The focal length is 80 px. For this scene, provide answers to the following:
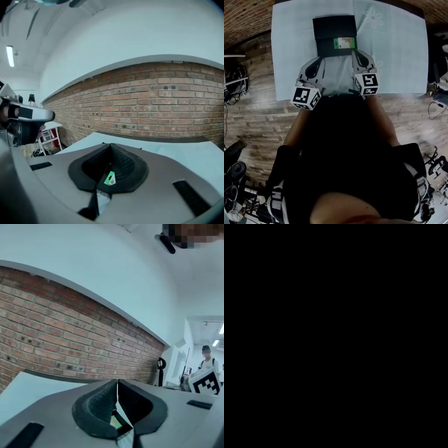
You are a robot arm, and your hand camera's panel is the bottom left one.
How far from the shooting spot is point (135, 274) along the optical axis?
70.8cm

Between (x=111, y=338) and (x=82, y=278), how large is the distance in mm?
545

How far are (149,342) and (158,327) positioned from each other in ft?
0.857

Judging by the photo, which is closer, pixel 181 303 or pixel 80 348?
pixel 80 348

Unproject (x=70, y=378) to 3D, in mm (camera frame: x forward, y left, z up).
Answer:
(562, 350, -344)

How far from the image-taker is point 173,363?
1269 mm

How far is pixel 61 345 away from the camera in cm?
53.5

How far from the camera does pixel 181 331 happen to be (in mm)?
1190

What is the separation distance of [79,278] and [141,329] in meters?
0.847

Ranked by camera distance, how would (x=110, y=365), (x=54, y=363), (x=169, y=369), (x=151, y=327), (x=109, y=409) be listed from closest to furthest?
1. (x=109, y=409)
2. (x=54, y=363)
3. (x=110, y=365)
4. (x=151, y=327)
5. (x=169, y=369)

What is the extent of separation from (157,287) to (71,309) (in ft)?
3.821

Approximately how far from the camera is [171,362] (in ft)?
4.038

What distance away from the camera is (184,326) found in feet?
3.840

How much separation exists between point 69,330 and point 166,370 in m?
1.608

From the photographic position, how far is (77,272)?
43.5 cm

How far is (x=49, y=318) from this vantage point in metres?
0.485

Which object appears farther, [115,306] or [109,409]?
[115,306]

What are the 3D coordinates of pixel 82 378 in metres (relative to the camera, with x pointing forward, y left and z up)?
(0.617, 0.265, -0.366)

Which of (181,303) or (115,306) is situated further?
(181,303)

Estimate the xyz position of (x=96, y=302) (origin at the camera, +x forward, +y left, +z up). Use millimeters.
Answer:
(658, 137, 295)

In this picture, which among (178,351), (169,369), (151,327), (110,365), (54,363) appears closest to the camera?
(54,363)

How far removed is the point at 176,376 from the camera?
167.9 cm

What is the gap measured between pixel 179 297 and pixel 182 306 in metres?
0.304
